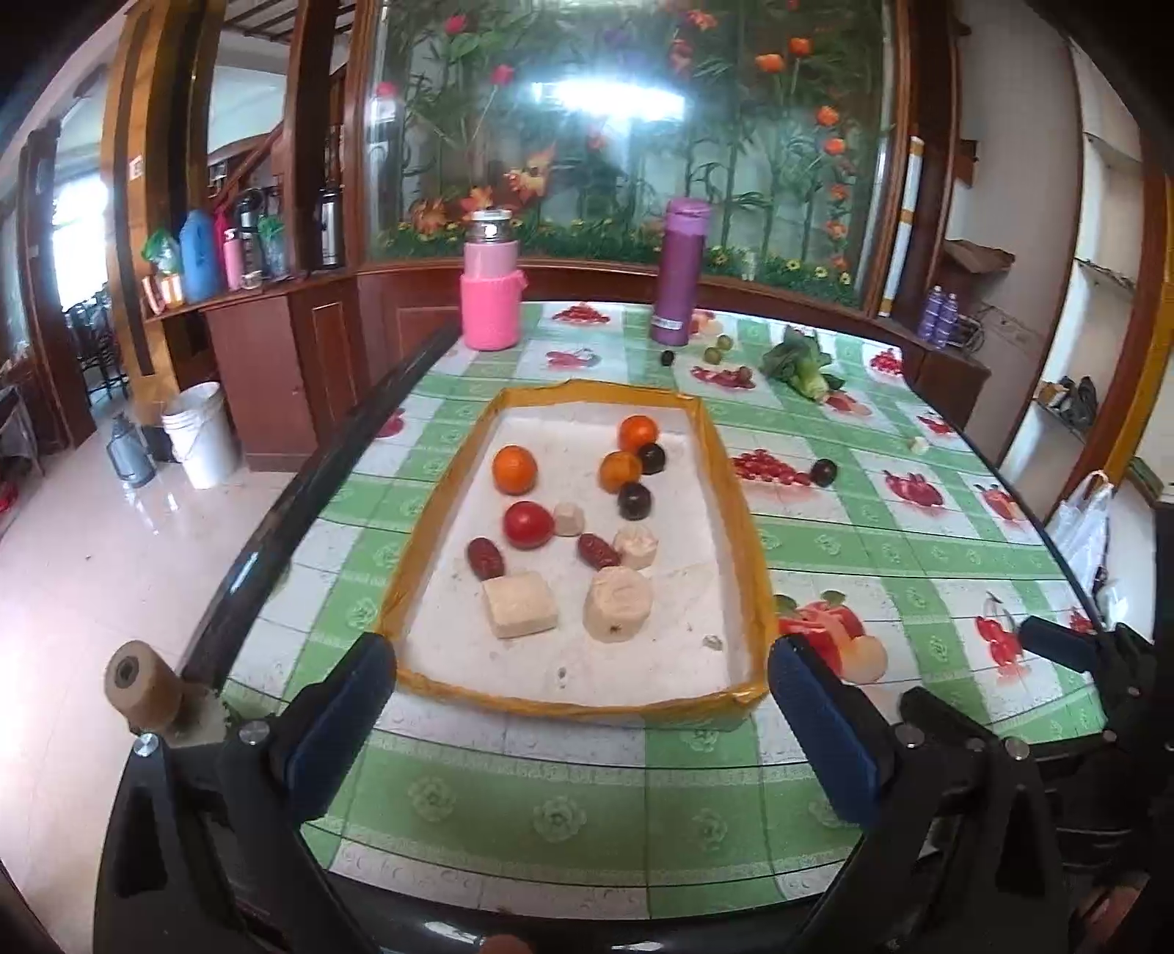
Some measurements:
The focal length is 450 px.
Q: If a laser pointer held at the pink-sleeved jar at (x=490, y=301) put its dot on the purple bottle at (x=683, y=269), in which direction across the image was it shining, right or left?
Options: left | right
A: right
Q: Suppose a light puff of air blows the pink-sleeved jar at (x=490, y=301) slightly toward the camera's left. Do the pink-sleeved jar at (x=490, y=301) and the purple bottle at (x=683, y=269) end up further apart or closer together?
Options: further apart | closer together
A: further apart
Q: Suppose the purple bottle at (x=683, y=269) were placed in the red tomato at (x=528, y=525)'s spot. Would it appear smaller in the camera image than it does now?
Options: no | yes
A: no
